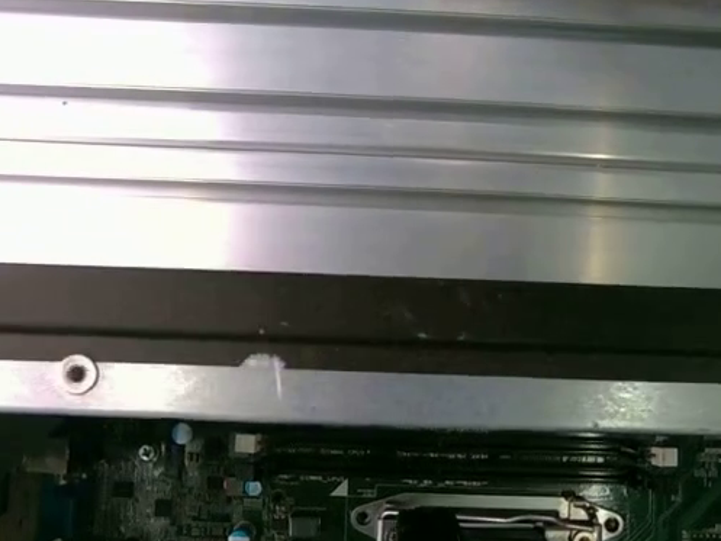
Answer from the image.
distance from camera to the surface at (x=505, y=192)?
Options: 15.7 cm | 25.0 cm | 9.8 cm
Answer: 25.0 cm
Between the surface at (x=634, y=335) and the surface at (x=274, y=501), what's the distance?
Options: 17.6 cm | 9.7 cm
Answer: 17.6 cm
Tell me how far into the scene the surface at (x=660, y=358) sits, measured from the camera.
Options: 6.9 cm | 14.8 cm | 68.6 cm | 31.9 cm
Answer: 6.9 cm
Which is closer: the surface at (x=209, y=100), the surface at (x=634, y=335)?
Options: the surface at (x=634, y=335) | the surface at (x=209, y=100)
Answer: the surface at (x=634, y=335)
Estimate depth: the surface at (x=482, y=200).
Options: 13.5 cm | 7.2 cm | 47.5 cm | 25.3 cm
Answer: 25.3 cm
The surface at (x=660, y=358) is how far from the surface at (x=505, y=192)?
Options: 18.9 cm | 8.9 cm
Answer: 18.9 cm
